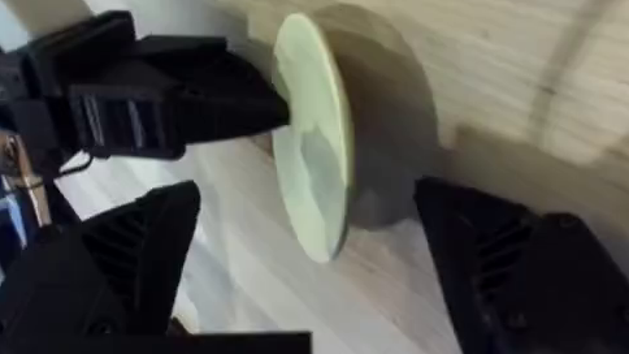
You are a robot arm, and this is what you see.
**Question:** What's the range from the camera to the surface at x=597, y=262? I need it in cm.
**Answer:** 13.6 centimeters

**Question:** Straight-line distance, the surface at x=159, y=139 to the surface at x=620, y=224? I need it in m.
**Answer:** 0.189 meters

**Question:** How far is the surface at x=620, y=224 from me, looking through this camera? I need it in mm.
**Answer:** 158 millimeters

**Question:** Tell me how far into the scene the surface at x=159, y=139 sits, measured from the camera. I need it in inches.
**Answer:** 8.8 inches

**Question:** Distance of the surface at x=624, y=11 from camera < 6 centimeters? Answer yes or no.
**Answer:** no

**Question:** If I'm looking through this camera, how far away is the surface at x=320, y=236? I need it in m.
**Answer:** 0.224 meters

